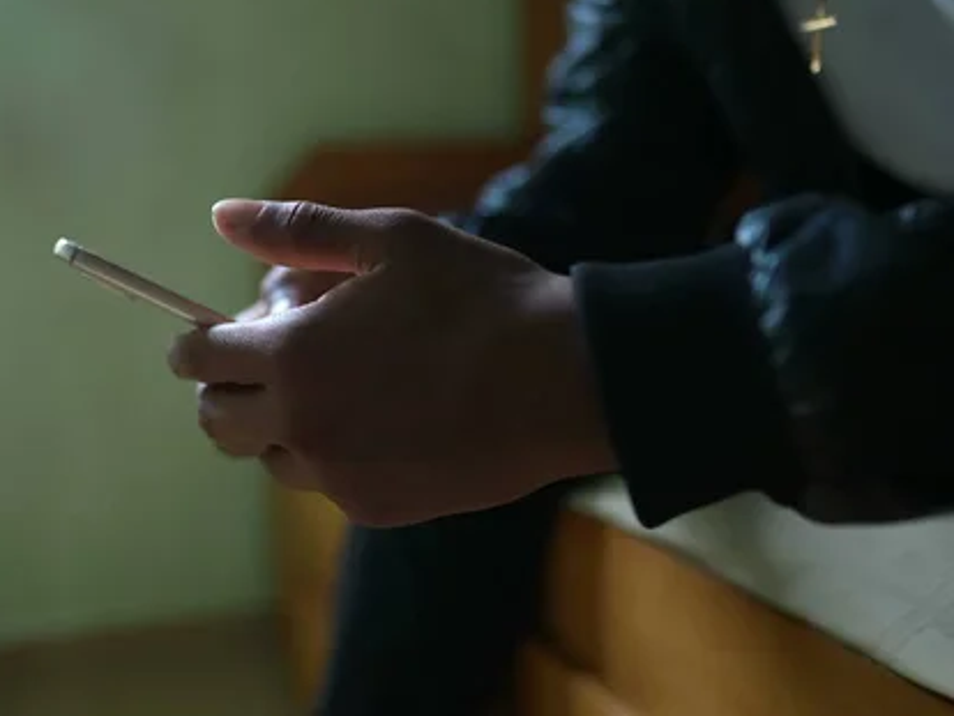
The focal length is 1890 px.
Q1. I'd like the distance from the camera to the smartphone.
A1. 60.4cm

